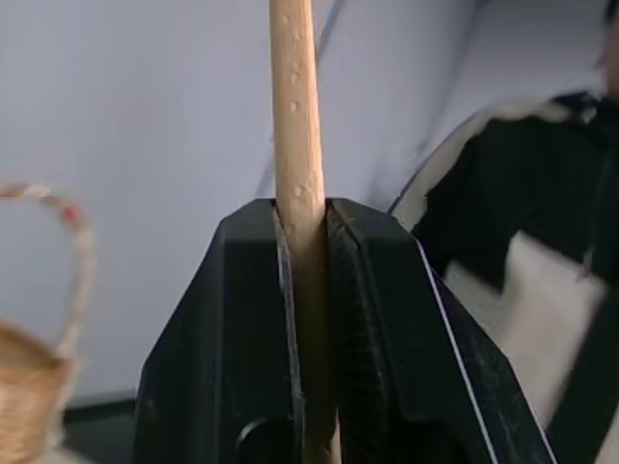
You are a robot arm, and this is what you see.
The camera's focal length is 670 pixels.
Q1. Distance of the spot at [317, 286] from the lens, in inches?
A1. 3.5 in.

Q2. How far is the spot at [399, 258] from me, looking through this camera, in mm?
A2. 77 mm.

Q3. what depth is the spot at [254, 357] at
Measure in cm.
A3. 6.2 cm.

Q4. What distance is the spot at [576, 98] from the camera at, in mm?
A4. 909 mm.

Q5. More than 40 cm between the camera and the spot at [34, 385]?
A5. Yes.

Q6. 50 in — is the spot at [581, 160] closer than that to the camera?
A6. Yes.

